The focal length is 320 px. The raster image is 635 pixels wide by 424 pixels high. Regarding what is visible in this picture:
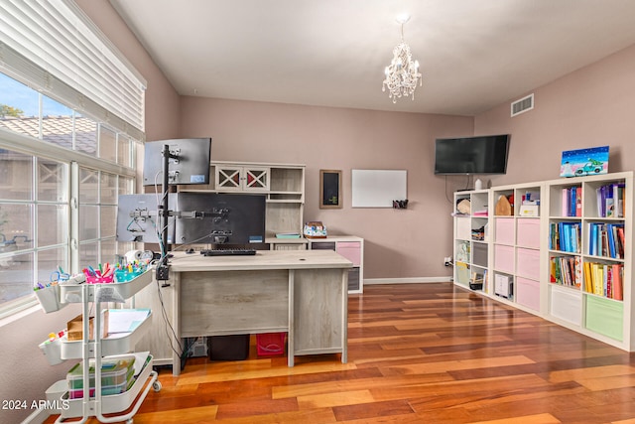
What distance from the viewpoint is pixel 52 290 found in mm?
1521

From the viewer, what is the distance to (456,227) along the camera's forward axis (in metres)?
5.02

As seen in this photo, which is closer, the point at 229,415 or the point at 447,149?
the point at 229,415

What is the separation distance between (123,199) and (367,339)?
233 cm

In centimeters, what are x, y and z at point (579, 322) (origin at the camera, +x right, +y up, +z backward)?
(260, -109, -315)

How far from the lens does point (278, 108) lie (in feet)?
15.7

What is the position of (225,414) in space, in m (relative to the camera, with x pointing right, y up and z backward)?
(-0.53, -1.17, -1.85)

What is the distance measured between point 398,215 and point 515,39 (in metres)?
2.77

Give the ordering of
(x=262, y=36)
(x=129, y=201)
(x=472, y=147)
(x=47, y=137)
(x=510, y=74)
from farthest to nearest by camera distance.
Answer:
(x=472, y=147)
(x=510, y=74)
(x=262, y=36)
(x=129, y=201)
(x=47, y=137)

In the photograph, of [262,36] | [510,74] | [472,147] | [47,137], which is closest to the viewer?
[47,137]

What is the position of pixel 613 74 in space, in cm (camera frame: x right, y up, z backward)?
(299, 138, -321)

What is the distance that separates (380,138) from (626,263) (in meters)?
3.27

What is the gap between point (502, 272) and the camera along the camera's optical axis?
4180 mm

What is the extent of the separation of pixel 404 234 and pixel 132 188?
3.83m

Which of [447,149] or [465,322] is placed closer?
[465,322]

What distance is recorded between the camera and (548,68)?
3549 millimetres

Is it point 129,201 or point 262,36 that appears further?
point 262,36

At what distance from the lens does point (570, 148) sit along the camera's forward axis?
365cm

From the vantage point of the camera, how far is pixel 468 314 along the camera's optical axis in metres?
3.63

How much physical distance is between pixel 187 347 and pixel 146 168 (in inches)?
55.7

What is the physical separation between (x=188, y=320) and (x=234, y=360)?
51 cm

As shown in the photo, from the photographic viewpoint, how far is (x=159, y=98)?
143 inches

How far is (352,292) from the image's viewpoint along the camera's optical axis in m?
4.52
